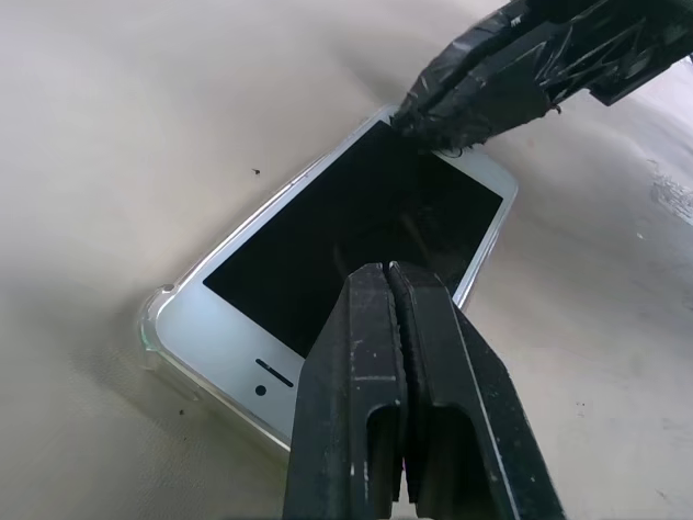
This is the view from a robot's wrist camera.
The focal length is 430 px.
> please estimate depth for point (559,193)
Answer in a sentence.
Relative to the camera, point (559,193) sits at a depth of 18.4 cm.
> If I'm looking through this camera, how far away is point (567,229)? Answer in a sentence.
The image puts point (567,229) at a depth of 17.1 cm.
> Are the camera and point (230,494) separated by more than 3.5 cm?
yes
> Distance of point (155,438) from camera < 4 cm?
no
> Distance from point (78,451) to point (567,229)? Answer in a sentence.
Taking depth into account, point (567,229) and point (78,451) are 17.3 cm apart.
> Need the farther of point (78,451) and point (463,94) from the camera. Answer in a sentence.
Between point (463,94) and point (78,451), the one that lies farther from the camera is point (463,94).
